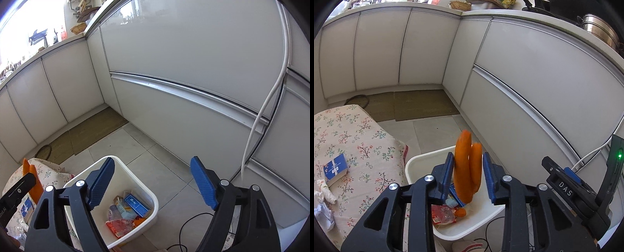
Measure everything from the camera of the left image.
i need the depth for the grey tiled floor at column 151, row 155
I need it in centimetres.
About 64.2 cm.
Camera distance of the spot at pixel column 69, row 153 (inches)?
About 28.3 in.
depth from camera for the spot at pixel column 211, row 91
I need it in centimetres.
About 22.8 cm.
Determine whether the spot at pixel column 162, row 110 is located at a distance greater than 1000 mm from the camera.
No.
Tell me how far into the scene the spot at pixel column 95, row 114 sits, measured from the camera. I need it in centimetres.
About 105.7 cm.
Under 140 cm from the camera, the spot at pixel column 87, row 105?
Yes.
